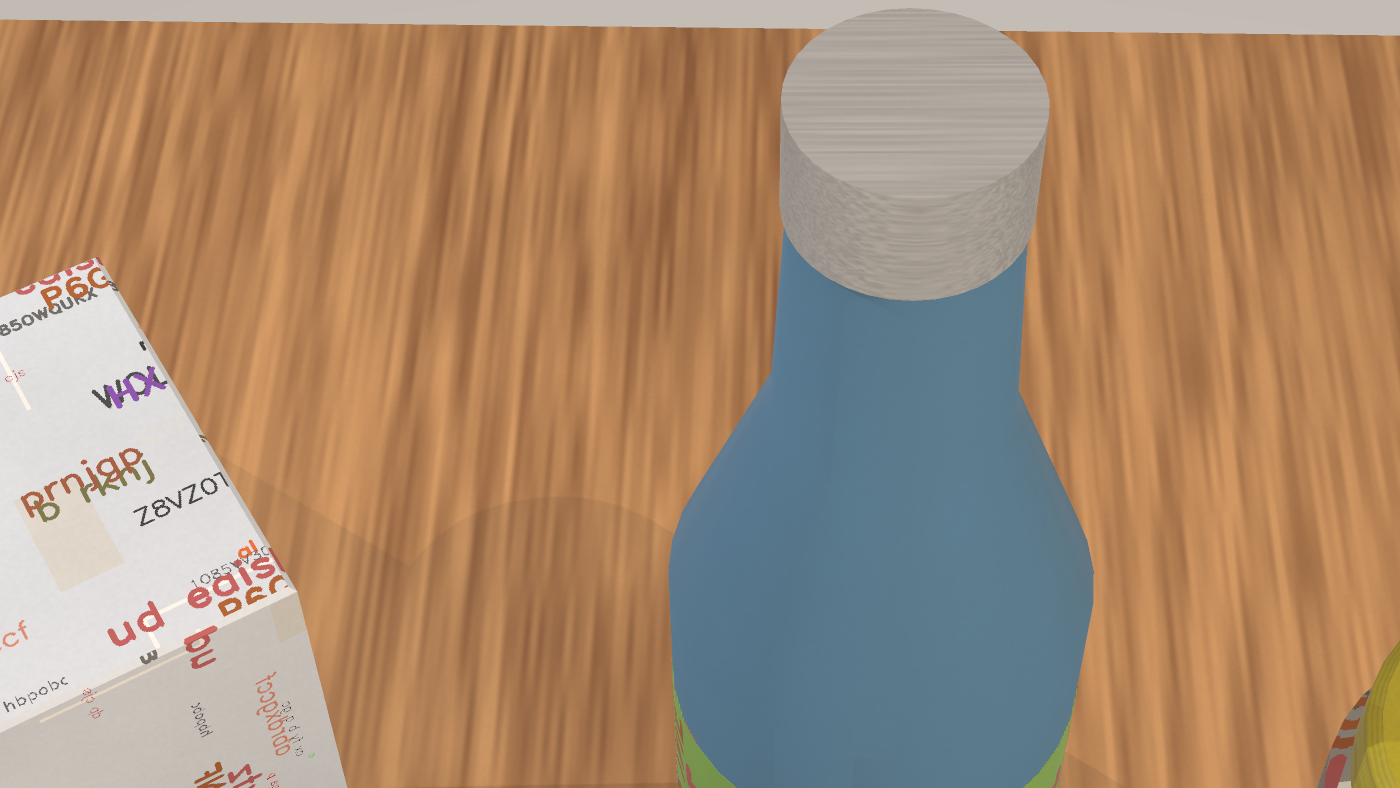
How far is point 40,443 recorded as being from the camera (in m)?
0.34

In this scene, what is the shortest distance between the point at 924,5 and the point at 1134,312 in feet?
4.42

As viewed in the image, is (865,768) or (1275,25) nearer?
(865,768)

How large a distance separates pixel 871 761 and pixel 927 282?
0.270 feet

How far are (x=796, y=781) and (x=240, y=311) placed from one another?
0.26 meters

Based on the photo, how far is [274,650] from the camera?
1.093ft

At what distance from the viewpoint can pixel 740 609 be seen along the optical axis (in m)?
0.33

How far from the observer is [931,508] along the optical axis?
31.1 centimetres

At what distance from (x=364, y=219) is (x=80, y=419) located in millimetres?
241

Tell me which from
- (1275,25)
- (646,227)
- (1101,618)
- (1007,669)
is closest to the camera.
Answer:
(1007,669)

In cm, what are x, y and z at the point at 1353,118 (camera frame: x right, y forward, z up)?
(15.7, 59.7, 6.6)

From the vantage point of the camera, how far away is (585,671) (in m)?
0.50

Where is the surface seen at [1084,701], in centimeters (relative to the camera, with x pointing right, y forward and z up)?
(7.7, 49.7, -6.2)

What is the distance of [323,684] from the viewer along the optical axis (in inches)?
19.77

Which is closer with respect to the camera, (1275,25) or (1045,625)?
(1045,625)

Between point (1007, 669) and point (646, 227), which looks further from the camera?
point (646, 227)

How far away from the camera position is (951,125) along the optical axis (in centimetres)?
27.5

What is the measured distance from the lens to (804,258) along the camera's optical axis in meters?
0.29

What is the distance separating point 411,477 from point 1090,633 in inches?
5.81

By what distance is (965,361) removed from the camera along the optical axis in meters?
0.29

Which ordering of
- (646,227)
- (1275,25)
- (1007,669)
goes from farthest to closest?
(1275,25) → (646,227) → (1007,669)

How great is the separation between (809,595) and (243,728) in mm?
82

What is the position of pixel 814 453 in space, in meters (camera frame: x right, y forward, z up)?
(0.014, 0.310, -0.007)
